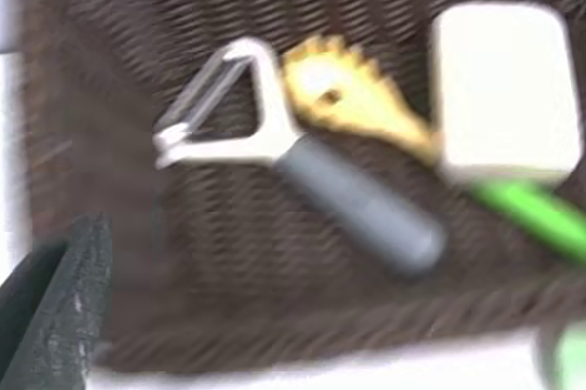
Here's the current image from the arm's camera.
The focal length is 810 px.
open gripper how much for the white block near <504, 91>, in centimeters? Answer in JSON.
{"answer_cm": 6.5}
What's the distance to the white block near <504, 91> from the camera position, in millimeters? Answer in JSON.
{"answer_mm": 365}
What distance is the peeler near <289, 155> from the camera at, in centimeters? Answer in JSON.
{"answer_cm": 38.6}
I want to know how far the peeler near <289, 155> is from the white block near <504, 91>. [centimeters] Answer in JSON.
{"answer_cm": 10.4}
